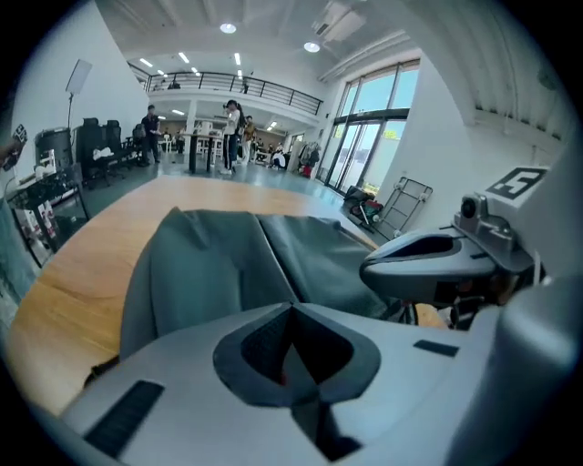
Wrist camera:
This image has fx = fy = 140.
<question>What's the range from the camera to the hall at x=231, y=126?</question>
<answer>2.180 m</answer>
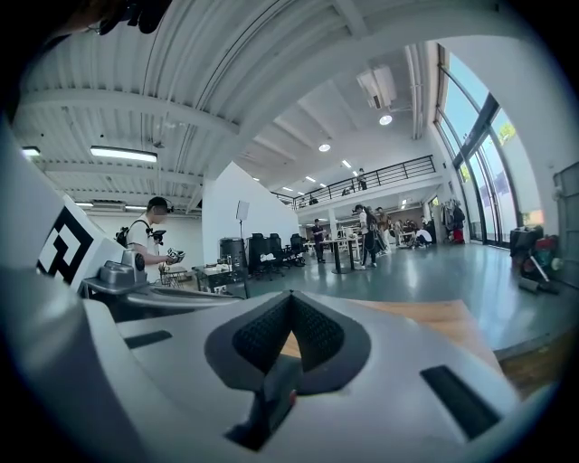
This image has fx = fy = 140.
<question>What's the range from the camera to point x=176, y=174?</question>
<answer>2.613 m</answer>
